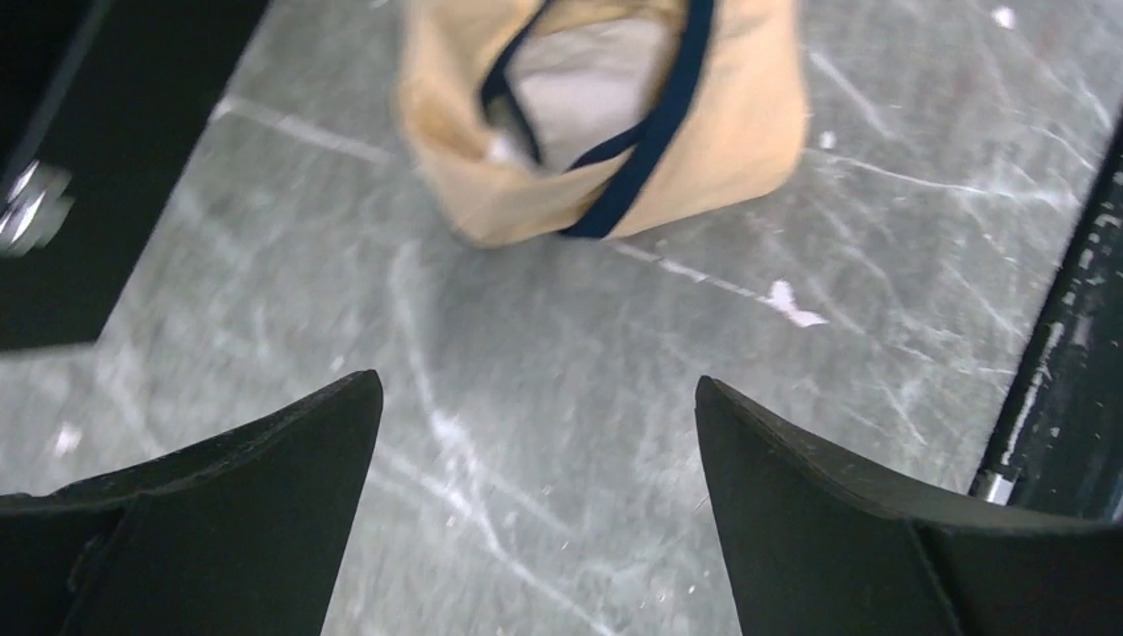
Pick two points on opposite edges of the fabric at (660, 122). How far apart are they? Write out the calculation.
True size ~ 16.8 cm
Edge pixels: (400, 122), (805, 122)
Apparent size = 805 - 400 = 405 px
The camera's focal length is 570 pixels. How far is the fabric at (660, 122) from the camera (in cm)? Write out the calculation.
Depth = focal length * true size / apparent size = 570 * 16.8 / 405 = 23.6 cm
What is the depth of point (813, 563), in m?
0.080
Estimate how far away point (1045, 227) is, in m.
0.286
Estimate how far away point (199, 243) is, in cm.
27.3
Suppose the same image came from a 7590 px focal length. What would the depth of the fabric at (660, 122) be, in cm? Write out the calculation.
Depth = focal length * true size / apparent size = 7590 * 16.8 / 405 = 314.8 cm
